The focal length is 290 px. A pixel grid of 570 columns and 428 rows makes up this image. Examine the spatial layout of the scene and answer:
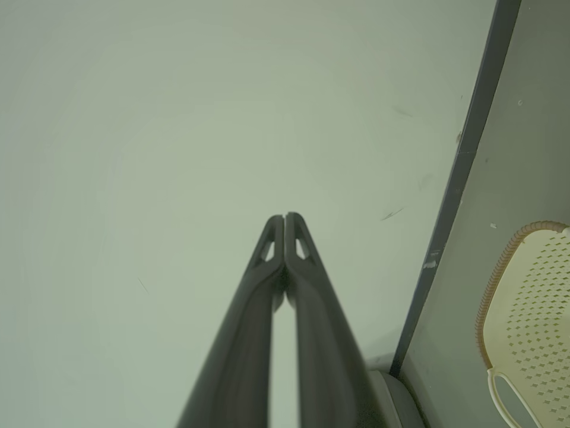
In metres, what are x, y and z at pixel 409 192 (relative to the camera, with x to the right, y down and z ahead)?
(0.288, -0.051, 0.695)

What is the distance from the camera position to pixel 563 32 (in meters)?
0.381

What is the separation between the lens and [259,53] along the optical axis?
443mm

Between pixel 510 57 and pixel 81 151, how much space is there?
27.84 inches

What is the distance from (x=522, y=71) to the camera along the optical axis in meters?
0.448

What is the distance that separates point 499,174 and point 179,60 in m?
0.561

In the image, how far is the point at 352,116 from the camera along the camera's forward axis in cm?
54.5

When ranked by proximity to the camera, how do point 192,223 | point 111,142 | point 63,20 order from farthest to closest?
point 192,223 > point 111,142 > point 63,20

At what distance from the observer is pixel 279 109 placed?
506mm

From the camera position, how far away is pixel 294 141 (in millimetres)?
553

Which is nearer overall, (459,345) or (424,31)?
(424,31)

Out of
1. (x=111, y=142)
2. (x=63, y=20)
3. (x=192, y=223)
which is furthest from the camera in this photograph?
(x=192, y=223)

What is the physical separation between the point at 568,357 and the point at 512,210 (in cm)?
23.1

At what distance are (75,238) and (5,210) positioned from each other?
124 millimetres

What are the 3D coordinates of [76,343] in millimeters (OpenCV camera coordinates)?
(-527, 329, 711)

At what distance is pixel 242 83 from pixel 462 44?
14.97 inches

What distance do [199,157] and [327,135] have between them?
24.3 centimetres

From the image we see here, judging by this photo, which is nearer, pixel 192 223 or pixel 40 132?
pixel 40 132

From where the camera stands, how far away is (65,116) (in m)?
0.430

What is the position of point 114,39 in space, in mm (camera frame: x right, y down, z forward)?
(-235, -241, 387)

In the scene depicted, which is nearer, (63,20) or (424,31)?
(63,20)

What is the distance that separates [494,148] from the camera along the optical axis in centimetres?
52.4

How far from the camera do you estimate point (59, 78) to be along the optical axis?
1.300 ft
